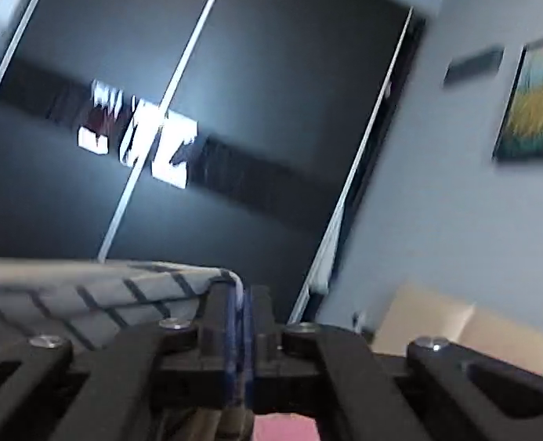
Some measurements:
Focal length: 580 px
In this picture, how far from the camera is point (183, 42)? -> 225.2 cm
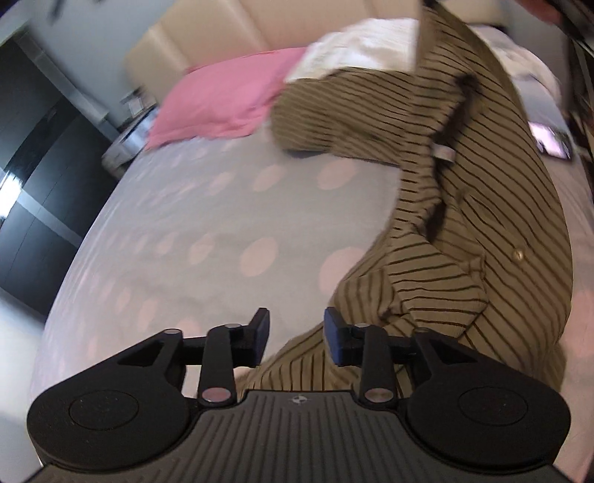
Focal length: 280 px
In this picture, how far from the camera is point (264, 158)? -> 54.0 cm
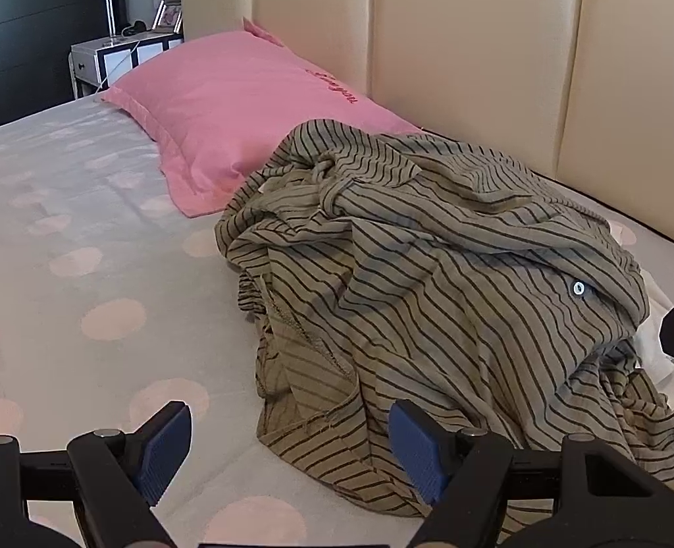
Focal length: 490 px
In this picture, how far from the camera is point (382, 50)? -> 91.8 cm
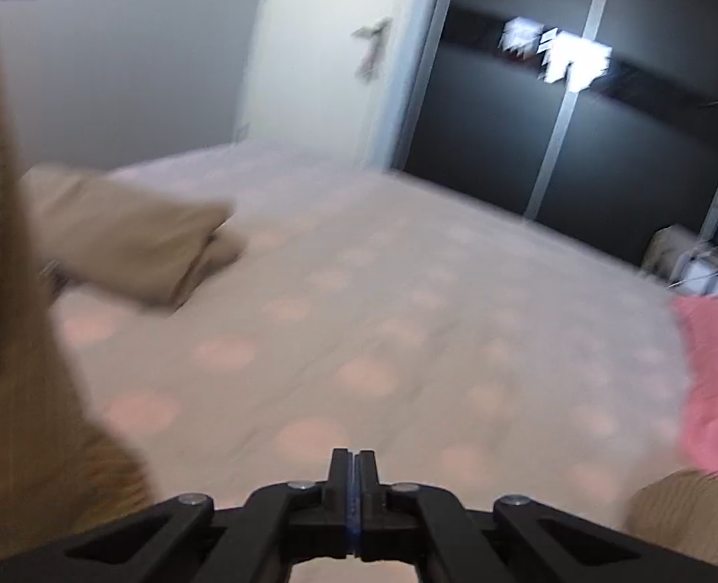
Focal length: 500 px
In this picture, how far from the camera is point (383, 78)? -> 222.7 cm
